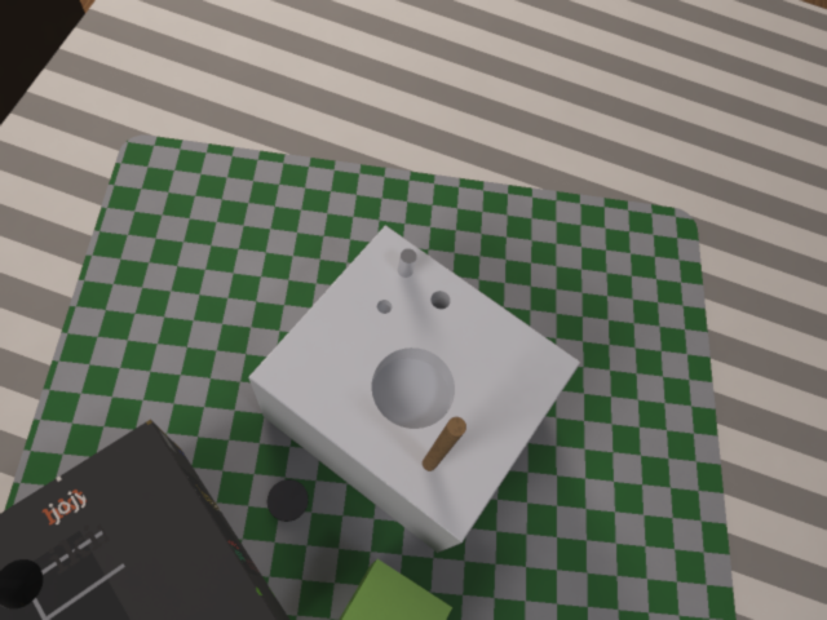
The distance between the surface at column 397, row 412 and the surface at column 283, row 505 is 8 centimeters.
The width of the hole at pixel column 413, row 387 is 3 centimeters.
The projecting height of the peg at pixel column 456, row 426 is 6 centimeters.
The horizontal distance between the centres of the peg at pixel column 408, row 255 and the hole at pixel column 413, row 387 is 5 centimeters.
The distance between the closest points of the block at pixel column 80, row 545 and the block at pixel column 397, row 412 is 4 centimeters.
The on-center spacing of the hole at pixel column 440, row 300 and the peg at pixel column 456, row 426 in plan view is 7 centimeters.
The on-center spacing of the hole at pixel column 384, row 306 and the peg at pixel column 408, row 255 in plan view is 2 centimeters.
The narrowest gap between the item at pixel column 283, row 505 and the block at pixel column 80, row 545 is 2 centimeters.
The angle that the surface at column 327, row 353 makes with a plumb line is 90°.
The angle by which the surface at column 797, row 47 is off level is 0°.
